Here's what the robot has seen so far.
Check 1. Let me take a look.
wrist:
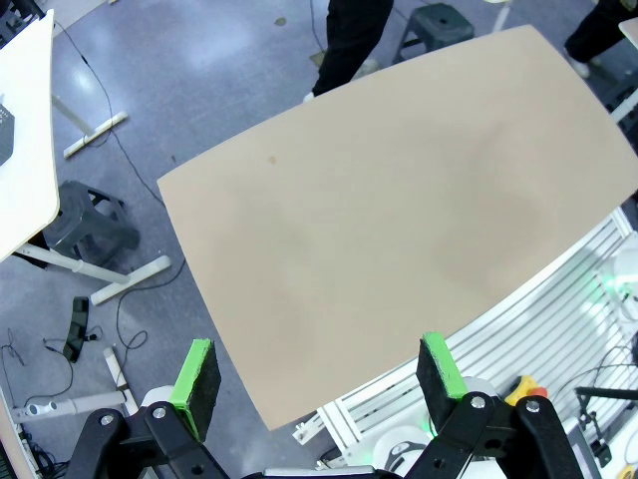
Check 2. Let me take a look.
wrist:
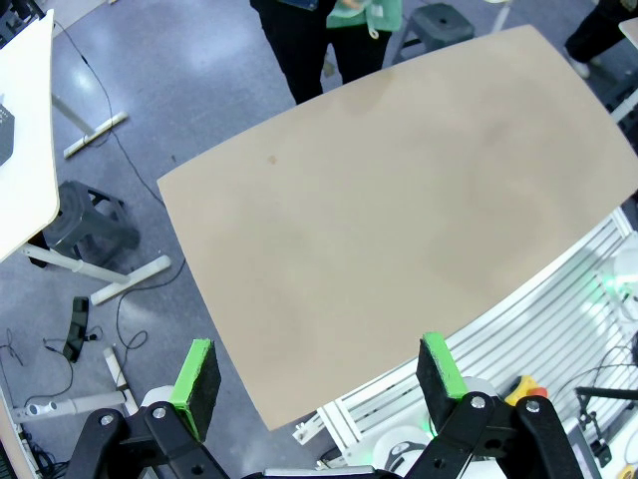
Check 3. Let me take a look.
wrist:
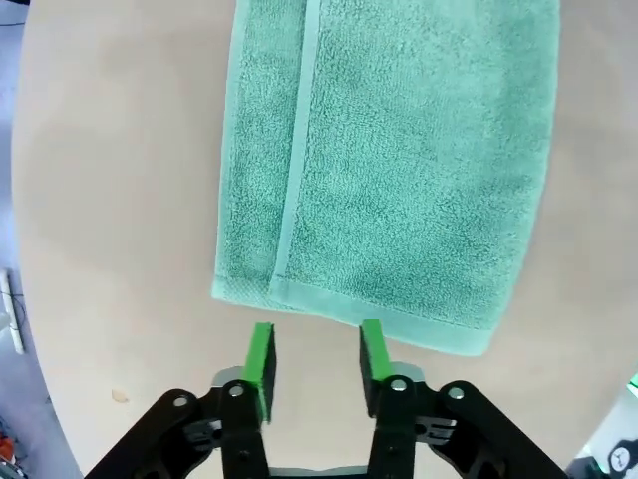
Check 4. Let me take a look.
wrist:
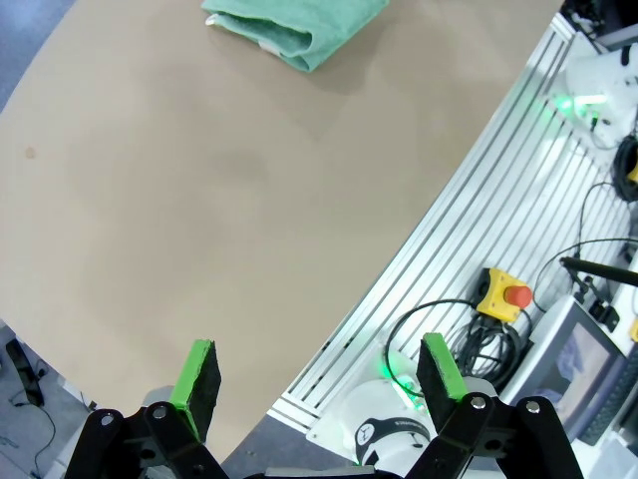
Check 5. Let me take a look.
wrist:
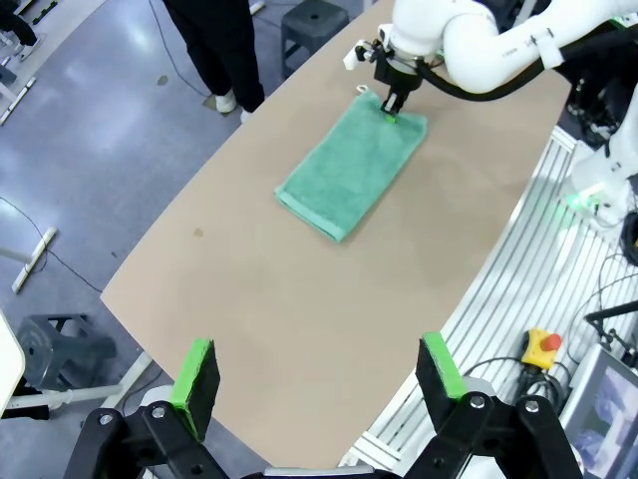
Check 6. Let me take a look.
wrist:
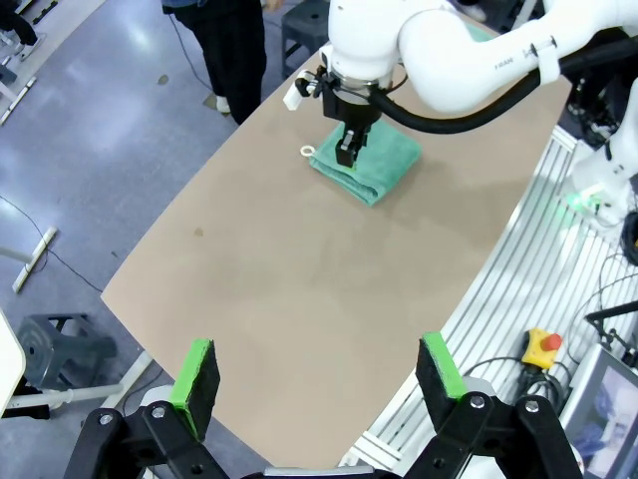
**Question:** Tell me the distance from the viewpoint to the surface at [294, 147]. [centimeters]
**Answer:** 76 centimeters

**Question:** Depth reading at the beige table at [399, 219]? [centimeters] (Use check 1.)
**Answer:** 72 centimeters

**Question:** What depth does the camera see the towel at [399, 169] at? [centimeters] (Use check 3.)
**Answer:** 20 centimeters

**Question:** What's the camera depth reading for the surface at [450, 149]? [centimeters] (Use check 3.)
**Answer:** 19 centimeters

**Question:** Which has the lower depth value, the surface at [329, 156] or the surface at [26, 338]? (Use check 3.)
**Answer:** the surface at [329, 156]

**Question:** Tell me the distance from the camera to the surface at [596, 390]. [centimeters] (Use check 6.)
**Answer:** 64 centimeters

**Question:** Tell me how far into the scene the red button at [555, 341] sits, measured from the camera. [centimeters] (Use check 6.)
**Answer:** 64 centimeters

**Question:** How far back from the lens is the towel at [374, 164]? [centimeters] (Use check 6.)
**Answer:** 73 centimeters

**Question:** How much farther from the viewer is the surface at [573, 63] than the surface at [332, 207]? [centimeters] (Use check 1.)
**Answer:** 106 centimeters

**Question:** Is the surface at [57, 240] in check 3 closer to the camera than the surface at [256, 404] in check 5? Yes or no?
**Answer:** yes

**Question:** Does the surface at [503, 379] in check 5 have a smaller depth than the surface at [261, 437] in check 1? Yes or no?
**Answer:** yes

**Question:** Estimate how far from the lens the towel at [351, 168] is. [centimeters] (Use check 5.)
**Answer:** 74 centimeters

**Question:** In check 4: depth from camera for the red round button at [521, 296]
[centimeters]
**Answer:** 53 centimeters

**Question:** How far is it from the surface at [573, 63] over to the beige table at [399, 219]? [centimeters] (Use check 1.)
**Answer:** 225 centimeters

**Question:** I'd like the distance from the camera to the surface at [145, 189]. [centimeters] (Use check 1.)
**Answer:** 176 centimeters

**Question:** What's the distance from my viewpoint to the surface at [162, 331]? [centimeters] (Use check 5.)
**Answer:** 67 centimeters

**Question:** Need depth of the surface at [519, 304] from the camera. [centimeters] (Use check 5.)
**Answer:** 77 centimeters

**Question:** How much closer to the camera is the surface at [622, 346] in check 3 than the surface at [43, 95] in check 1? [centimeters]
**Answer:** 66 centimeters

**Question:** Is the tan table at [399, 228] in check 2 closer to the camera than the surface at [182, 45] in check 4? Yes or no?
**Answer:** no

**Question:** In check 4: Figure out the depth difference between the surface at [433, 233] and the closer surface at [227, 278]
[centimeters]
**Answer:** 17 centimeters

